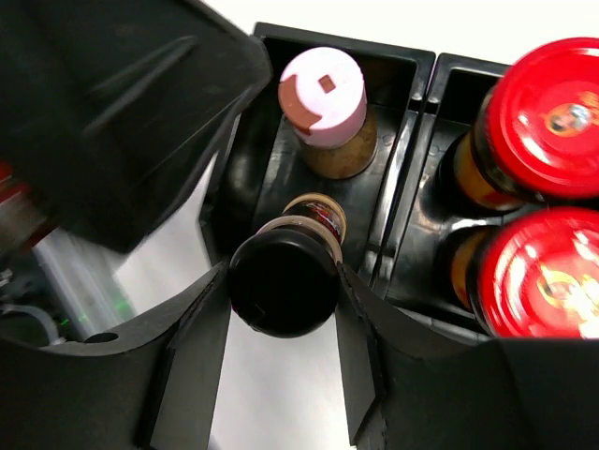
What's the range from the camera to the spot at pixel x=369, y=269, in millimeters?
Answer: Its depth is about 222 mm.
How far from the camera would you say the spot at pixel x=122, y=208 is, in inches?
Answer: Somewhere near 2.8 in.
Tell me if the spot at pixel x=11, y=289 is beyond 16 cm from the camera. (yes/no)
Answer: yes
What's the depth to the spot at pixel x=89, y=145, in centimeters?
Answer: Maybe 6.5 cm.
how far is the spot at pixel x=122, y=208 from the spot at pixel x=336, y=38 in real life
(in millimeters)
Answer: 210 mm or so.
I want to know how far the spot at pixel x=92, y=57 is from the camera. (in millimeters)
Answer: That's 74 mm.
